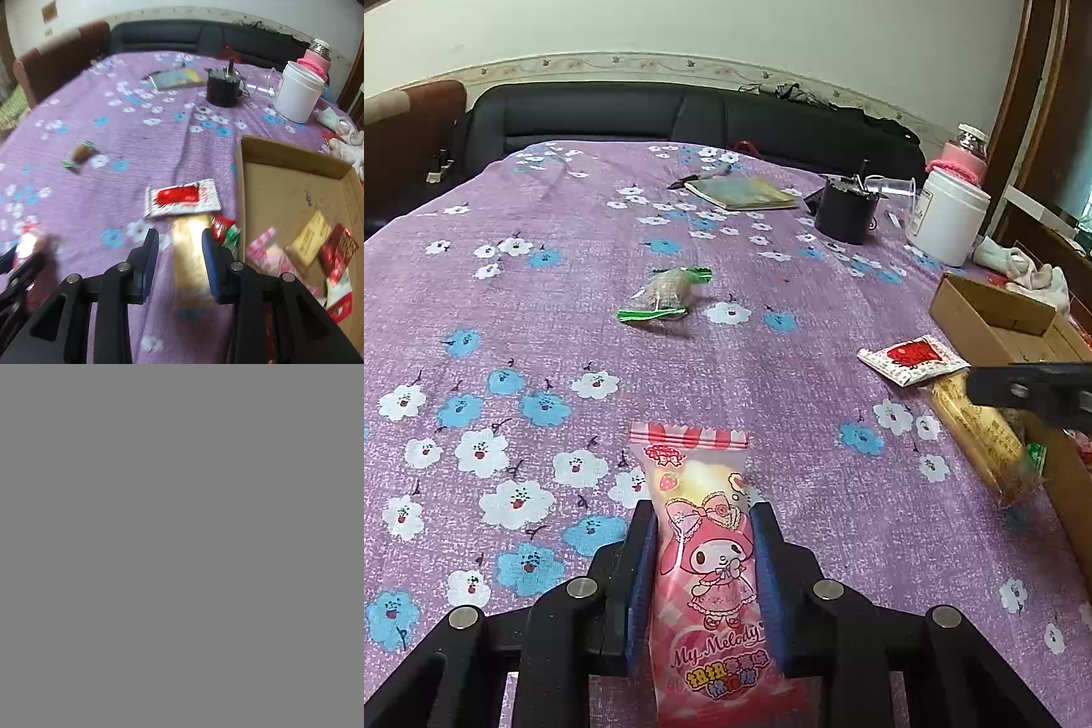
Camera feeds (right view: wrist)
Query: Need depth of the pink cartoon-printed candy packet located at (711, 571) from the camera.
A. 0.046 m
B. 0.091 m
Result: B
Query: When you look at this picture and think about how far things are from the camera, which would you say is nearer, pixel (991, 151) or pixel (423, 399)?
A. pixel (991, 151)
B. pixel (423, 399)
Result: B
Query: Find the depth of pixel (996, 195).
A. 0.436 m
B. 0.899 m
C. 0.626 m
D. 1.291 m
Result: D
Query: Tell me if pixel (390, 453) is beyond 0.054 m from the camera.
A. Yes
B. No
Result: A
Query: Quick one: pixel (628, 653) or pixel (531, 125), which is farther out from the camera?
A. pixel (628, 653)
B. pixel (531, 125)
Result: B
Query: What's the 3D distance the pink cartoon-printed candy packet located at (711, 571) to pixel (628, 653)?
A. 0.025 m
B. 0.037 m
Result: B
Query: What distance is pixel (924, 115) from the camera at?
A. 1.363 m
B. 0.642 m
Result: A
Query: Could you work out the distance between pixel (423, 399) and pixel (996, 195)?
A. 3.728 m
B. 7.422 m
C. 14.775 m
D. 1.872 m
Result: D
